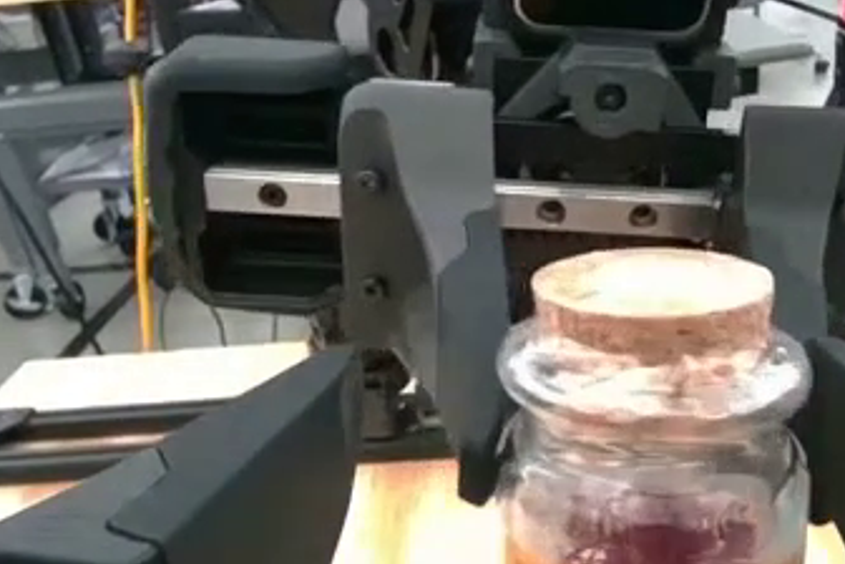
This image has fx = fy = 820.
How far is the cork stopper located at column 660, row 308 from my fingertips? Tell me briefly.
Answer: roughly 2.2cm
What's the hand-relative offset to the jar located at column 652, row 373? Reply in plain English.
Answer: 0.6cm to the right, 1.1cm up and 1.6cm back in the gripper frame.
